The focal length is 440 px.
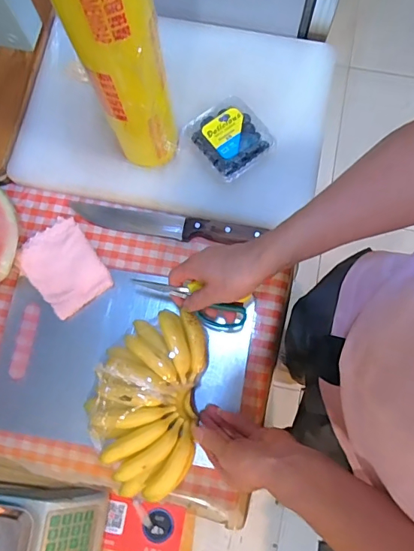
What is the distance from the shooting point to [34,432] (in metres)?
0.59

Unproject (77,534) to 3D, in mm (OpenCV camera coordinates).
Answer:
(-196, 394, 670)

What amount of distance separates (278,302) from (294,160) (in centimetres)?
22.9

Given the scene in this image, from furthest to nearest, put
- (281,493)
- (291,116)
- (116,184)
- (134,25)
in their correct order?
(291,116) > (116,184) > (281,493) > (134,25)

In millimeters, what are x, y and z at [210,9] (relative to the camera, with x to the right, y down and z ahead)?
(6, -420, 681)

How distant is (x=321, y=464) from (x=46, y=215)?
19.74 inches

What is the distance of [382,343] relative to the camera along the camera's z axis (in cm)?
39.8

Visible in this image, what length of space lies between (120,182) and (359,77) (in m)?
1.36

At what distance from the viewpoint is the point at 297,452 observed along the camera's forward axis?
447 millimetres

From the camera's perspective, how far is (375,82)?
5.335 feet

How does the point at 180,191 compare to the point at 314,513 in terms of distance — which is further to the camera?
the point at 180,191

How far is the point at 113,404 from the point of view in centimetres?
53.5

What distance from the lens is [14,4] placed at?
59.0 centimetres

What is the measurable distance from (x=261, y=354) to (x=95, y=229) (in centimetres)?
30.1

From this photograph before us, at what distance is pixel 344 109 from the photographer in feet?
5.28

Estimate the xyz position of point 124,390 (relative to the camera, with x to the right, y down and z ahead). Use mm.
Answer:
(-100, 140, 533)

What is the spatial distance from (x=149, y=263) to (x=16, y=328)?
0.686 feet

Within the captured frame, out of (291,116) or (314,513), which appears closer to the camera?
(314,513)

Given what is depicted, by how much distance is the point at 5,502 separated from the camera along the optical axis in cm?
62.9

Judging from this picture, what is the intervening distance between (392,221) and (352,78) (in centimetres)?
142.8

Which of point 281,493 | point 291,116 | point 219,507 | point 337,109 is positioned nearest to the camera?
point 281,493

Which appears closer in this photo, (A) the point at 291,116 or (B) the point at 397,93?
(A) the point at 291,116

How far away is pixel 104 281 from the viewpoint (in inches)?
23.87
